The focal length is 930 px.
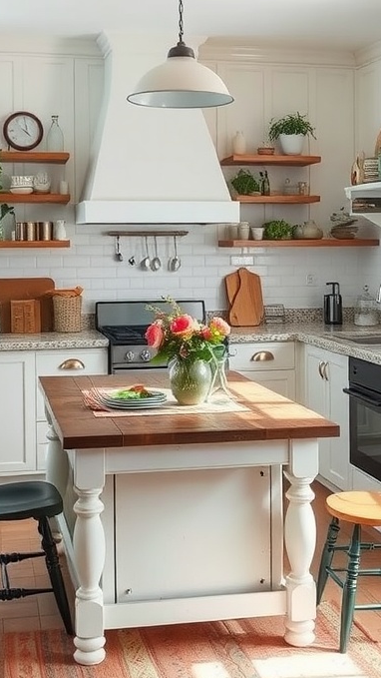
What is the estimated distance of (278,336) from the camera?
5710 mm

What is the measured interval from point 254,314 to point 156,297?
26.3 inches

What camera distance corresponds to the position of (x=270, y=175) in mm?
6288

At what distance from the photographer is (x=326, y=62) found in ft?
20.5

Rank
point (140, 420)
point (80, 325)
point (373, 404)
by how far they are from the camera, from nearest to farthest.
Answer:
point (140, 420)
point (373, 404)
point (80, 325)

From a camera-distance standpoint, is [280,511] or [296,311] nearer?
[280,511]

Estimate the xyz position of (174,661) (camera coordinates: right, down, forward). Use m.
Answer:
(-0.06, 1.12, 3.31)

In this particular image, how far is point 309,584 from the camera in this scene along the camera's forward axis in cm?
342

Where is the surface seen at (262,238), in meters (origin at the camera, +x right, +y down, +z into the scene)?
(0.48, -0.66, 6.13)

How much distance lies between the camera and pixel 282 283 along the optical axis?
6378 millimetres

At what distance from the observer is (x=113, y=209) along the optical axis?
18.3 ft

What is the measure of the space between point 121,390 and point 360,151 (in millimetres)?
3254

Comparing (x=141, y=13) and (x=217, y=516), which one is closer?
(x=217, y=516)

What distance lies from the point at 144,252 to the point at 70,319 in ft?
2.28

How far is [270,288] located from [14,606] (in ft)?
10.4

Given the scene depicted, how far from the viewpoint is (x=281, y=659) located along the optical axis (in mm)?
3322

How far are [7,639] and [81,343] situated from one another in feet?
7.36

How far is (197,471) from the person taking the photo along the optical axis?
3.43 metres

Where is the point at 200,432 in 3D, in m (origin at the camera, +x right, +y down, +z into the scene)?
(0.03, 0.31, 3.11)

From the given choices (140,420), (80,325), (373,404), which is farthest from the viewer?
(80,325)

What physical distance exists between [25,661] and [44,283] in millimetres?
3105

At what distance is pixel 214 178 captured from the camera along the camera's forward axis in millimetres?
5743

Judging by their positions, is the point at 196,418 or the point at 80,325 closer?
the point at 196,418
